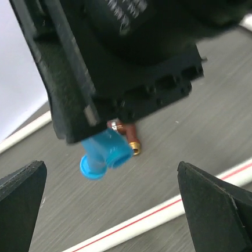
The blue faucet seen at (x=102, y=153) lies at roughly 15.0 cm from the camera.
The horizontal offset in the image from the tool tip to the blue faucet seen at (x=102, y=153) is 0.6 cm to the left.
